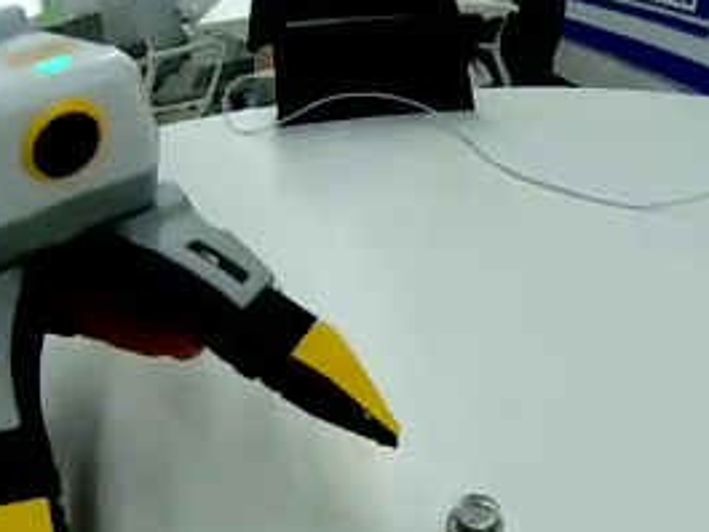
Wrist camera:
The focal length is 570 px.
Q1. What depth does the camera see the surface at <12, 241> at, in centimeters? Reply in plain English.
A1. About 15.1cm.

Q2. Say the depth of the surface at <234, 68>. Report lengths in centimeters. Reply in plain English.
A2. That's 222.7cm.

Q3. Find the distance between the surface at <440, 209> and the camera. Report lengths in centimeters. Reply in plain English.
A3. Maybe 41.9cm.

Q4. Which of the surface at <584, 239> and the surface at <680, 423> is at the greater distance from the camera? Reply in plain English.
A4. The surface at <584, 239> is further.

Q5. How far back from the lens is the surface at <207, 239>, in centimeters? Reply in plain English.
A5. Its depth is about 19.6cm.

Q6. Work out how far the surface at <78, 100> is from the camera's viewpoint. Report lengths in centimeters. Reply in plain English.
A6. The camera is 14.2cm from the surface at <78, 100>.

